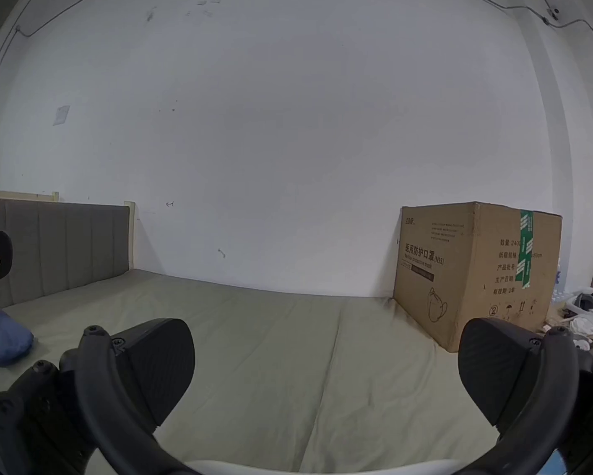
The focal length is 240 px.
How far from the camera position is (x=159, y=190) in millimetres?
1214

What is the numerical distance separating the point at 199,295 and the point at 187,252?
32.4cm

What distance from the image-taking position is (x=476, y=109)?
1.065m

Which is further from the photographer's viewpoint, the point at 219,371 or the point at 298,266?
the point at 298,266

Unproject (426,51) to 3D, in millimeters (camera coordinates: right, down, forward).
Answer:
(816, -1188, 1053)

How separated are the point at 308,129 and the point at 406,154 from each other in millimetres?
556

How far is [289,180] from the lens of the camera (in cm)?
118.6

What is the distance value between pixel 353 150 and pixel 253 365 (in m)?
1.065

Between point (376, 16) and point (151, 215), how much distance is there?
75.36 inches

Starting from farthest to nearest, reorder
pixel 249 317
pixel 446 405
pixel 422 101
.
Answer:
pixel 422 101 > pixel 249 317 > pixel 446 405

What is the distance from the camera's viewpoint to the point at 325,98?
44.70 inches

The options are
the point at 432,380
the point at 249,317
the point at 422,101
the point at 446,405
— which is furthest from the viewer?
the point at 422,101

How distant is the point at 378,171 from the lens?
116.3cm

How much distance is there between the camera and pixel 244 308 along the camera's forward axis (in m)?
0.947

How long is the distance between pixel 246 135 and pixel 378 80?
32.30 inches

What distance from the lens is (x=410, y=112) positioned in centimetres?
111.4

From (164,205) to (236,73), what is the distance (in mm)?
859

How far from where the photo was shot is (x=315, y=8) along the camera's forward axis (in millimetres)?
1071

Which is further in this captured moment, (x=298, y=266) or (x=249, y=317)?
(x=298, y=266)

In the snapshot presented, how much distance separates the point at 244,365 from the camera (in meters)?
0.566

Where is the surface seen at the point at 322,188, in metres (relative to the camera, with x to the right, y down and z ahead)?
(0.132, -0.249, 1.184)

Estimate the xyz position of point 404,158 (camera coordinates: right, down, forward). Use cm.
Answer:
(57.8, -41.8, 114.6)
